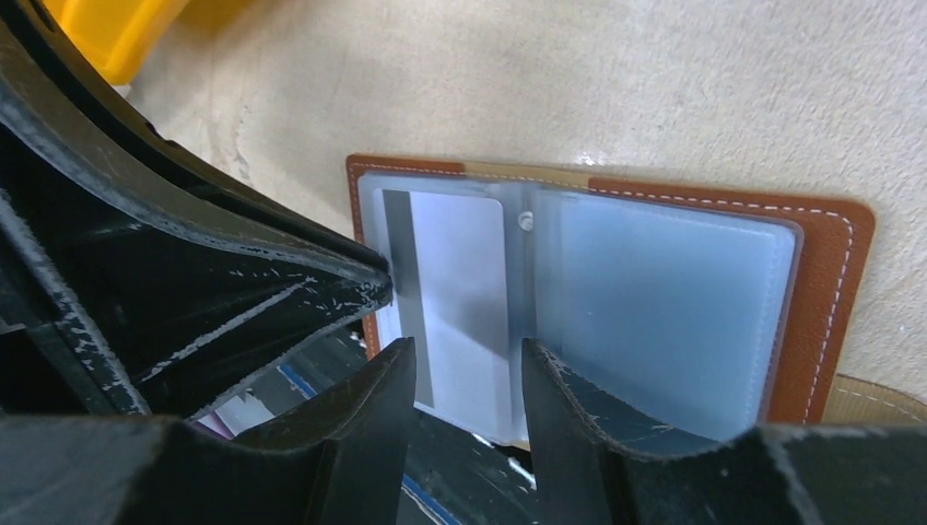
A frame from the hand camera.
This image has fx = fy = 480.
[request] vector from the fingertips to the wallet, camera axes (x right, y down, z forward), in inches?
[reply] (2.1, -0.9, -1.3)
